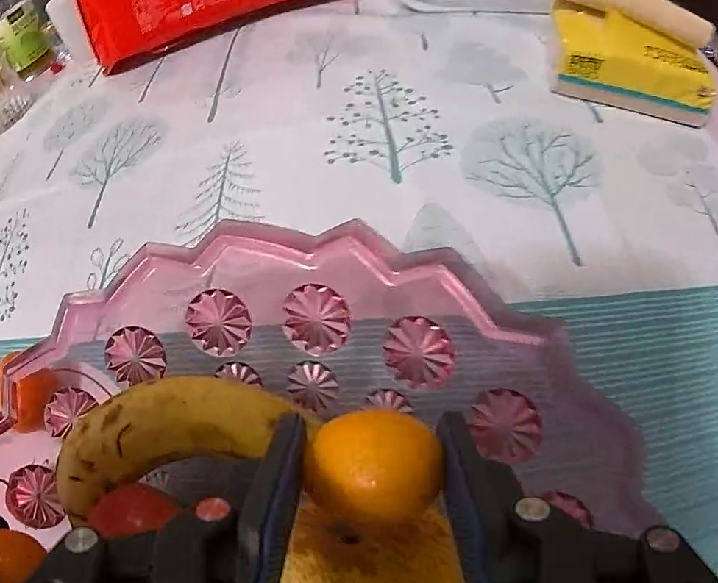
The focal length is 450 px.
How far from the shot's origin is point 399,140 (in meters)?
0.290

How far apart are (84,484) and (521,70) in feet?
1.312

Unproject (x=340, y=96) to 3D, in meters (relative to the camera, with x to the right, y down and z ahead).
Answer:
(-0.014, -0.150, 0.323)

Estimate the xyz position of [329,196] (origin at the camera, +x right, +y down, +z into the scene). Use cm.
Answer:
(-1.8, -5.8, 27.1)

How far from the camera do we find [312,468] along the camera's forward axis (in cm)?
10.5

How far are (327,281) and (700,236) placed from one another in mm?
240

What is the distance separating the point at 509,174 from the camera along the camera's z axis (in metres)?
0.265

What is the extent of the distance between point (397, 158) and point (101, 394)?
8.66 inches

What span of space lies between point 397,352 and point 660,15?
325 millimetres

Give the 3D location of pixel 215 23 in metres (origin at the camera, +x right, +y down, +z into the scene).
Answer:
(-0.152, -0.283, 0.396)

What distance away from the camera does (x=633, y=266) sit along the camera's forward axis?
0.222 m

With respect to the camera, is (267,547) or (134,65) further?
(134,65)

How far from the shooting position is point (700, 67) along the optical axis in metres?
0.242

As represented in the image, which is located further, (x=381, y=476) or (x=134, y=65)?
(x=134, y=65)

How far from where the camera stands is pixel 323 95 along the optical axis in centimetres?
32.6

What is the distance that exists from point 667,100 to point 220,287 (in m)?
0.342

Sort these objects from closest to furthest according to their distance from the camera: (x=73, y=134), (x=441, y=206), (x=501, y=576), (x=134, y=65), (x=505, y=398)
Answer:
1. (x=501, y=576)
2. (x=505, y=398)
3. (x=441, y=206)
4. (x=73, y=134)
5. (x=134, y=65)

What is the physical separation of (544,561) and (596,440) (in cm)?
7.6

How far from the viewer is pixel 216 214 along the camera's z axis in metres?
0.275

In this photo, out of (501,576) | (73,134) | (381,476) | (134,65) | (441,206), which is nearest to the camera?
(501,576)

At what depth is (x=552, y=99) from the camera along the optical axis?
0.985 feet

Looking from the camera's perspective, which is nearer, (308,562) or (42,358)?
(308,562)

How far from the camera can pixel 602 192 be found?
25.1 cm
